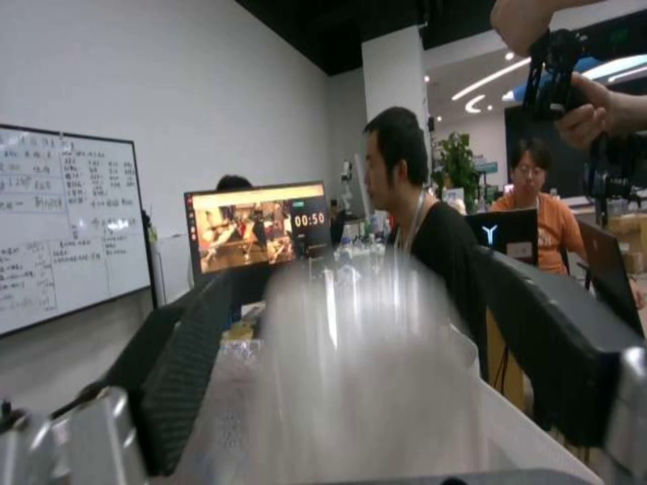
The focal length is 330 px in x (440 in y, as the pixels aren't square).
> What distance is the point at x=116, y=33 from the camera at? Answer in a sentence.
The point at x=116, y=33 sits about 260 centimetres away.
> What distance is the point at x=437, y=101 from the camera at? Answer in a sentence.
The point at x=437, y=101 sits about 621 centimetres away.
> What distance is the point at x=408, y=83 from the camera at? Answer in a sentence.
The point at x=408, y=83 sits about 559 centimetres away.
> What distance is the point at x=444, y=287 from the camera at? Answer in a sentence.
The point at x=444, y=287 sits about 94 centimetres away.
